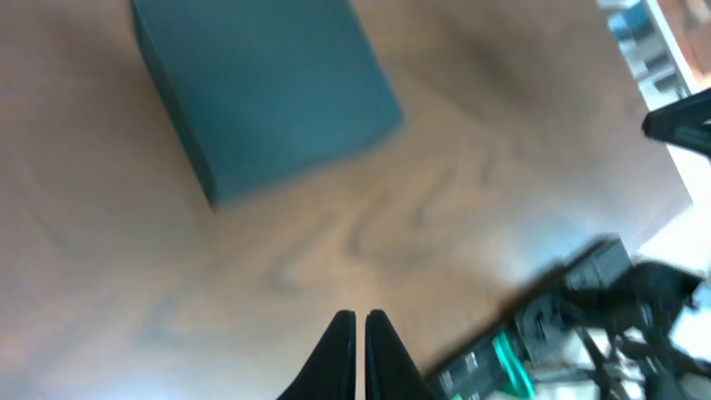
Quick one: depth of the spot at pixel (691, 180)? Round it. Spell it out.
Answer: eighty centimetres
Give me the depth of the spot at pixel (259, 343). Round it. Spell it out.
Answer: thirty-four centimetres
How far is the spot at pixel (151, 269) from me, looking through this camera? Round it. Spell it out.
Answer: thirty-two centimetres
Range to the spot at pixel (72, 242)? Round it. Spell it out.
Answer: thirty centimetres
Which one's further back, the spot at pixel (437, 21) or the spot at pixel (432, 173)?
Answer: the spot at pixel (437, 21)
